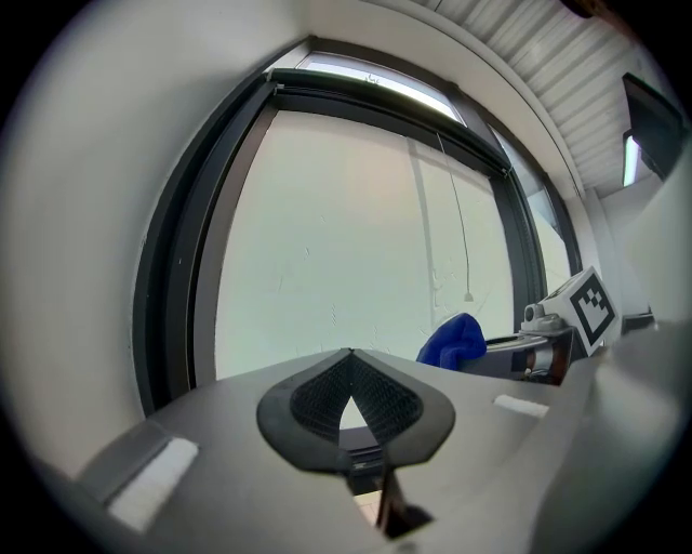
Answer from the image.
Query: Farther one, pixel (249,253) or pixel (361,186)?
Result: pixel (361,186)
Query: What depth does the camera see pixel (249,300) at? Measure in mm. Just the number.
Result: 242
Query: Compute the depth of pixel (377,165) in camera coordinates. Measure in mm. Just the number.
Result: 352
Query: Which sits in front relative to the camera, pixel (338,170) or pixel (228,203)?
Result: pixel (228,203)
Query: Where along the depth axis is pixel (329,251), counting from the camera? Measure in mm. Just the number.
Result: 288
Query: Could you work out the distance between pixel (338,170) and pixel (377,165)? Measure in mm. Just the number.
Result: 104
